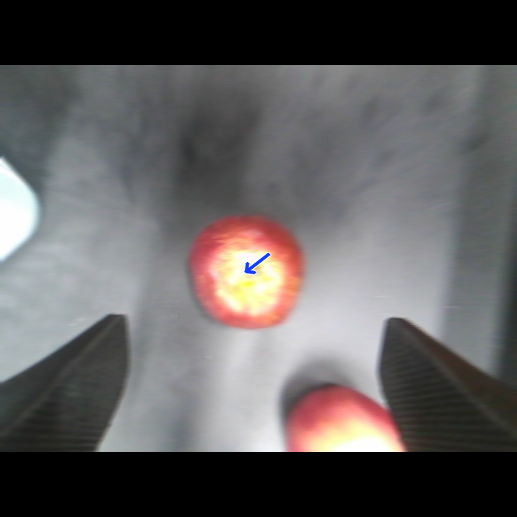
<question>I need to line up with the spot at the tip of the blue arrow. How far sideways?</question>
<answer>From here, 7 mm left.</answer>
